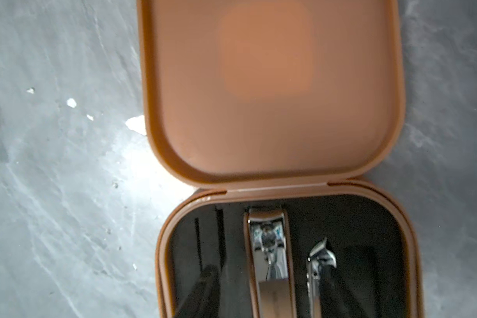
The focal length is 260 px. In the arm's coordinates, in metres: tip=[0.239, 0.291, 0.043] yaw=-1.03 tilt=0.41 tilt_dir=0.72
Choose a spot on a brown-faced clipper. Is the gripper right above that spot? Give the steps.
Brown-faced clipper: pixel (271, 235)
Spot straight below the gripper: (260, 262)
Gap right in the image ≈ 0.004 m
Gap up in the image ≈ 0.010 m
Image right, in the arm's axes = (cos(yaw), sin(yaw)) = (cos(-1.03), sin(-1.03)) = (0.515, -0.857)
Image up, in the arm's axes = (-sin(yaw), cos(yaw)) = (0.857, 0.515)
Move = gap right × image right + gap up × image up = 0.004 × (0.515, -0.857) + 0.010 × (0.857, 0.515) = (0.011, 0.002) m
New position = tip + move = (0.239, 0.291) + (0.011, 0.002) = (0.250, 0.293) m
Length of the move = √(0.011² + 0.002²) = 0.011 m
Lined up (within 0.02 m)? 0.011 < 0.02, so yes
